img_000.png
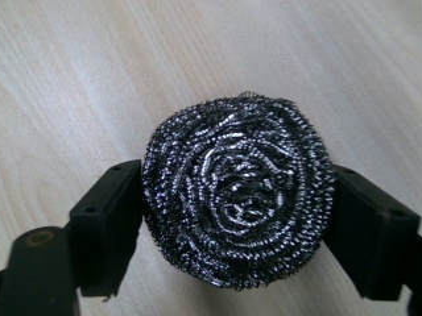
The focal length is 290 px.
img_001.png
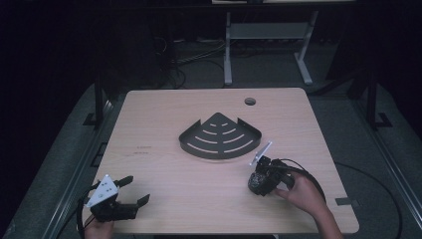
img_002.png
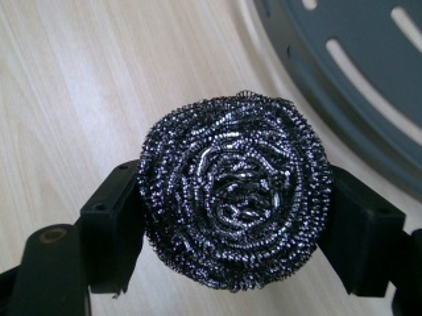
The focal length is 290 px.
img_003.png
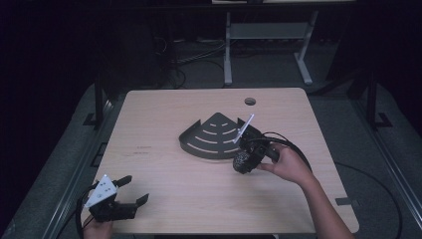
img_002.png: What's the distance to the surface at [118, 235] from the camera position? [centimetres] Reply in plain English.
Looking through the camera, the surface at [118, 235] is about 6.4 centimeters away.
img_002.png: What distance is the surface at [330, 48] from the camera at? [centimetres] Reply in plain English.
The depth of the surface at [330, 48] is 17.1 centimeters.
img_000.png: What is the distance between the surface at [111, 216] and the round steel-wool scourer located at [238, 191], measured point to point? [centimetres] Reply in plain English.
distance from the surface at [111, 216] to the round steel-wool scourer located at [238, 191] is roughly 3.1 centimeters
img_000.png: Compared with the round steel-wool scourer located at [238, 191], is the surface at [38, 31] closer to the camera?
no
